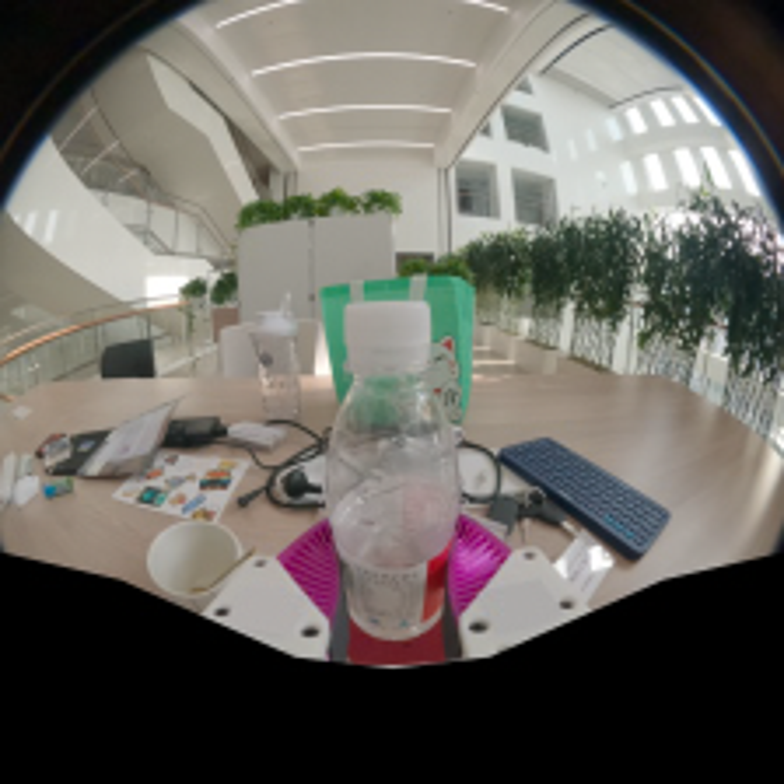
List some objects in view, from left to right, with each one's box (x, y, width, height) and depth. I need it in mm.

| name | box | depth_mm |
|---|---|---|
| sticker sheet | [112, 452, 136, 70] | 341 |
| green potted plant | [178, 276, 28, 60] | 2661 |
| green potted plant | [210, 270, 28, 38] | 2750 |
| green potted plant | [238, 200, 46, 31] | 2473 |
| black power cable | [238, 420, 262, 88] | 336 |
| clear water bottle | [248, 294, 53, 126] | 486 |
| green potted plant | [284, 192, 34, 28] | 2515 |
| green bag | [318, 276, 158, 148] | 483 |
| green potted plant | [318, 189, 42, 28] | 2521 |
| green potted plant | [360, 189, 42, 28] | 2579 |
| green potted plant | [399, 259, 35, 17] | 2719 |
| green potted plant | [430, 252, 42, 35] | 2716 |
| blue keyboard | [497, 438, 171, 122] | 259 |
| green potted plant | [528, 228, 46, 122] | 2809 |
| green potted plant | [560, 210, 84, 161] | 1980 |

